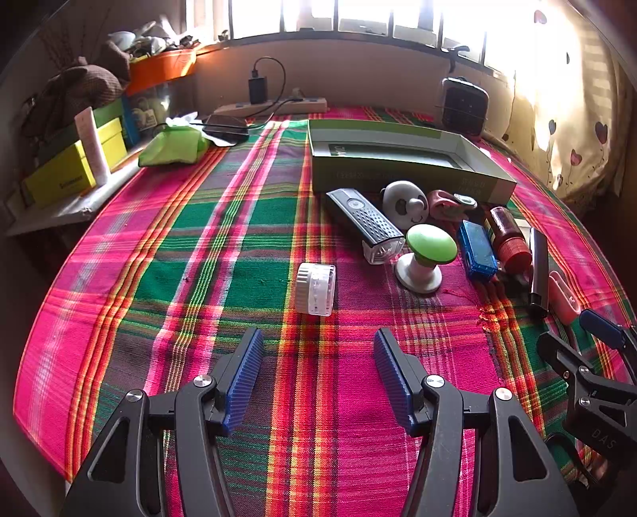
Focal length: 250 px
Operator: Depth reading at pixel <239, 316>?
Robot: ~136 millimetres
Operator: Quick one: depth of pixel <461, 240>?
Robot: ~173 millimetres
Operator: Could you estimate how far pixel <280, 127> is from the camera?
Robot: ~377 millimetres
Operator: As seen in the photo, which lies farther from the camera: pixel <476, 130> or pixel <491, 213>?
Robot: pixel <476, 130>
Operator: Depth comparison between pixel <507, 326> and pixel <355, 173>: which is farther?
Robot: pixel <355, 173>
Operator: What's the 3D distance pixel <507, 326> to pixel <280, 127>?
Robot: ~430 millimetres
